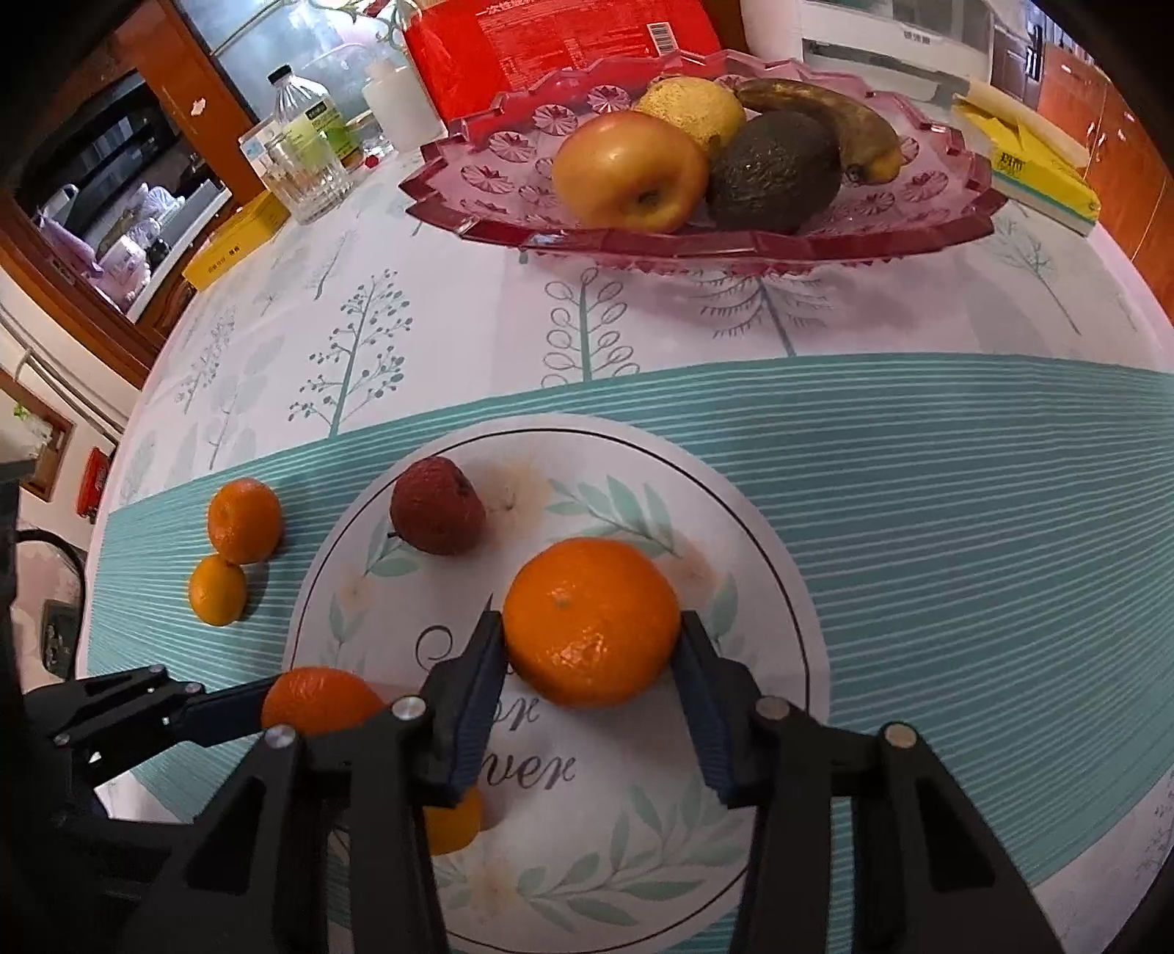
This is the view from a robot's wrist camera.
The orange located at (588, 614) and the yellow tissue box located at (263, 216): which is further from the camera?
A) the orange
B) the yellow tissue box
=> B
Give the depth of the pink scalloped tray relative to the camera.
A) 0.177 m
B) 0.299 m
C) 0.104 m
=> A
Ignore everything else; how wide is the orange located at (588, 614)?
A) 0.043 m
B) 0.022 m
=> A
